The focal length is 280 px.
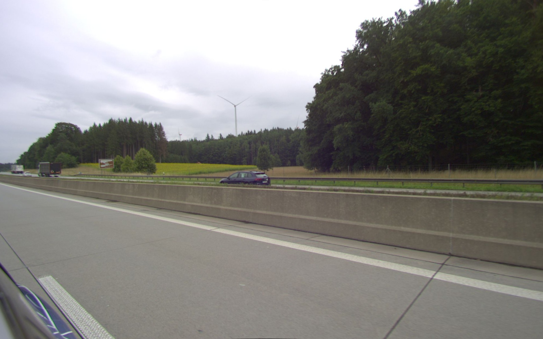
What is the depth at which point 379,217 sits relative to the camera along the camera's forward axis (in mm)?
5768

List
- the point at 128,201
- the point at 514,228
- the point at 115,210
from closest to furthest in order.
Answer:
the point at 514,228
the point at 115,210
the point at 128,201

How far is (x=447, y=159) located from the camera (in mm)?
55066

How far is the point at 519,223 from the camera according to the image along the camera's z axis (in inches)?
173

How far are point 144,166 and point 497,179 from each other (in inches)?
2957

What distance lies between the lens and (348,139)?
51.8m

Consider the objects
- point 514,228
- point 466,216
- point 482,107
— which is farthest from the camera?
point 482,107

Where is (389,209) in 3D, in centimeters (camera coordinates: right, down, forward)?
(246, 80, 568)

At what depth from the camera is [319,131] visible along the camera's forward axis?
65640 millimetres

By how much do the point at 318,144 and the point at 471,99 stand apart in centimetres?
3862

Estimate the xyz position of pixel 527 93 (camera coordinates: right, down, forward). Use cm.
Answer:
(3483, -983, 3773)

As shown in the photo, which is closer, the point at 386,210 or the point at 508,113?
the point at 386,210

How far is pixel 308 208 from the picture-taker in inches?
273

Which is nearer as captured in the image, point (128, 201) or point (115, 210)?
point (115, 210)

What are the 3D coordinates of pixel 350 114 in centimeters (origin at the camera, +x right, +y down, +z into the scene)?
(1425, -899, 4829)

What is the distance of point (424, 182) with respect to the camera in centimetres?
2111

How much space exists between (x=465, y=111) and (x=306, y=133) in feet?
121

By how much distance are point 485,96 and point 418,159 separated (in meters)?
11.3

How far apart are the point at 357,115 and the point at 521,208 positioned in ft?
142

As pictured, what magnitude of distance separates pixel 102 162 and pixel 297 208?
81.4 m

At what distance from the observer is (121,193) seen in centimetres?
1463

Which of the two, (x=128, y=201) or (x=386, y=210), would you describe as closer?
(x=386, y=210)

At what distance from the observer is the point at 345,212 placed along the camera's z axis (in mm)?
6338
